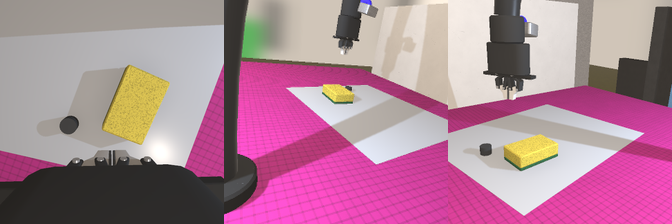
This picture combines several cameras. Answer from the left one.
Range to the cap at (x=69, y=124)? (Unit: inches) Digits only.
9.1
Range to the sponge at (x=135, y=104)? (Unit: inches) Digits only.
8.4
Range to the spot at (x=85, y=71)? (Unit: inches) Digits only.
9.3
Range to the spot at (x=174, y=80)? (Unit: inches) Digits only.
9.5
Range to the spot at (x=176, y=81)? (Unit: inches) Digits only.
9.5
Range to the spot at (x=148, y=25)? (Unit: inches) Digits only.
8.9
